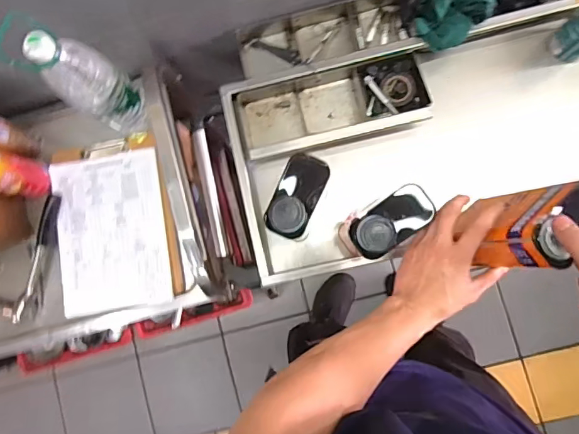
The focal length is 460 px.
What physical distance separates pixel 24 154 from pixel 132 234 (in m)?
0.255

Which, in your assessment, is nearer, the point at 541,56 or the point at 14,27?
the point at 14,27

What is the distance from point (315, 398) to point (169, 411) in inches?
52.60

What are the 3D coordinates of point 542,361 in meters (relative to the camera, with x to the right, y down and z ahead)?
(0.810, 0.463, 1.494)

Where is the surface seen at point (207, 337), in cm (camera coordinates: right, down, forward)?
(-28.2, 41.2, 155.4)

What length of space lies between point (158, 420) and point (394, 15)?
1453 millimetres

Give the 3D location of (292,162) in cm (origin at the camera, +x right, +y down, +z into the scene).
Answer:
(0.4, -7.4, 61.9)

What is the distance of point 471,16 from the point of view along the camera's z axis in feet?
2.491

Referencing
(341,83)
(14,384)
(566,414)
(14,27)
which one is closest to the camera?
(14,27)

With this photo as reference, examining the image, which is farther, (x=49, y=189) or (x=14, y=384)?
(x=14, y=384)

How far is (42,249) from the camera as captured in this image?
2.818 feet

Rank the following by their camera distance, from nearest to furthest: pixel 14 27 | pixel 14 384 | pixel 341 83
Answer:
pixel 14 27 < pixel 341 83 < pixel 14 384

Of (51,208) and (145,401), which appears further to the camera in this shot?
(145,401)

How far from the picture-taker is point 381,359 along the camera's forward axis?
0.523 m

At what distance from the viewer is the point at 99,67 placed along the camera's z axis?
0.648 meters

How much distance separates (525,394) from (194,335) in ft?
3.572

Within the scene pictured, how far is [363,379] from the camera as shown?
0.495 metres

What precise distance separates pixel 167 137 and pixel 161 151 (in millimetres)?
26

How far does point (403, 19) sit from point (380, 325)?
0.556 meters

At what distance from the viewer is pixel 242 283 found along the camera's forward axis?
77.7 centimetres

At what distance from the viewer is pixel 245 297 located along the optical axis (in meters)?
1.350

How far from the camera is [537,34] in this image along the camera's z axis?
83.2 centimetres

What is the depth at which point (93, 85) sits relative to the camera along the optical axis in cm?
65.8
